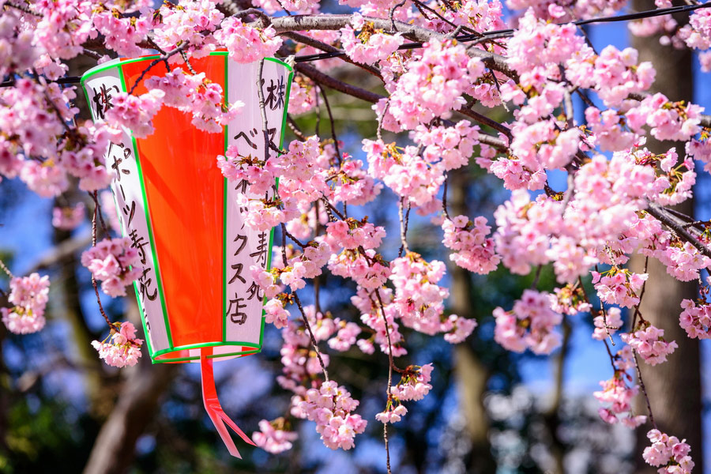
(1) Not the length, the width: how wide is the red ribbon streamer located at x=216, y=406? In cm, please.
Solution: 2.3 centimeters
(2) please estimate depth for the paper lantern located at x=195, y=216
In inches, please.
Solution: 59.8 inches
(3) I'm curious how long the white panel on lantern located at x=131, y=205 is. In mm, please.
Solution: 426 millimeters
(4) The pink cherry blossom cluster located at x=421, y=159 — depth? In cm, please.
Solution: 145.4 centimeters
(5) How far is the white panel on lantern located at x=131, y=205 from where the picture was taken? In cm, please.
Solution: 152.2 centimeters
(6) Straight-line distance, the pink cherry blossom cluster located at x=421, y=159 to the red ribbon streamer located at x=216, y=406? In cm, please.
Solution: 48.8 centimeters
